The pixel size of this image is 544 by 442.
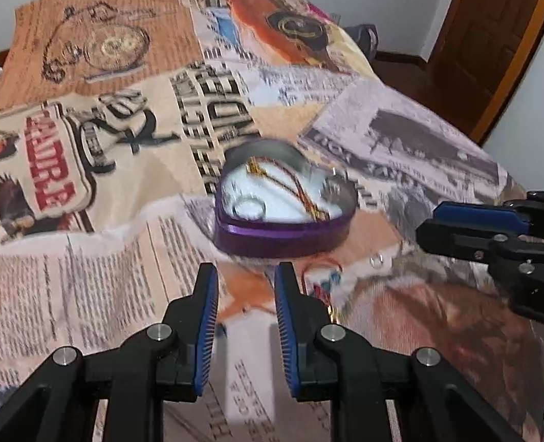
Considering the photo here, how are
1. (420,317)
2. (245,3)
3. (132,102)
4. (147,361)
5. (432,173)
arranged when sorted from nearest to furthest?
(147,361)
(420,317)
(432,173)
(132,102)
(245,3)

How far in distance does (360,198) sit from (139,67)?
43.6 centimetres

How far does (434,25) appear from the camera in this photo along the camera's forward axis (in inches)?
66.00

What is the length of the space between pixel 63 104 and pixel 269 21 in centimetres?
51.4

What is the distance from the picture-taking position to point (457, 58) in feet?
5.277

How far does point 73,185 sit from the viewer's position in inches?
9.10

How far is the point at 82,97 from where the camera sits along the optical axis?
392 millimetres

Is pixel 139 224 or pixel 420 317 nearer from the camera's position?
pixel 420 317

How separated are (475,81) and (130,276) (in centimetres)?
211.9

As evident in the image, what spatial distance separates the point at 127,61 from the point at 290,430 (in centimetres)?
57.1

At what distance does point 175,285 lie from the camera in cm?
17.7

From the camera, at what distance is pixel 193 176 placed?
0.241 metres

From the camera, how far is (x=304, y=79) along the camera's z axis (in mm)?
365

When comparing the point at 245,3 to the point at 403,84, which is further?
the point at 403,84

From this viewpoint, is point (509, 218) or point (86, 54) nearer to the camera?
point (509, 218)

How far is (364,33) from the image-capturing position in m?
1.394

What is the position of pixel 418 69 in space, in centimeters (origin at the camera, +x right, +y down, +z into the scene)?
(109.6, -107.1, 193.5)

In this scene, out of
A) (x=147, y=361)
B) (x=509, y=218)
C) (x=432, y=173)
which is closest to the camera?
(x=147, y=361)

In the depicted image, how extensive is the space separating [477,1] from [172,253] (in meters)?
2.193

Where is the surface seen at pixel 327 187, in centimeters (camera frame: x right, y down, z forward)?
(4.1, -2.5, 22.9)

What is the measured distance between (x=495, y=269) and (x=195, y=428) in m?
0.153

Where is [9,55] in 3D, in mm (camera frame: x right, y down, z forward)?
(-525, -323, 398)

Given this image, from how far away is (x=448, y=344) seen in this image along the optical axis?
16.5 centimetres
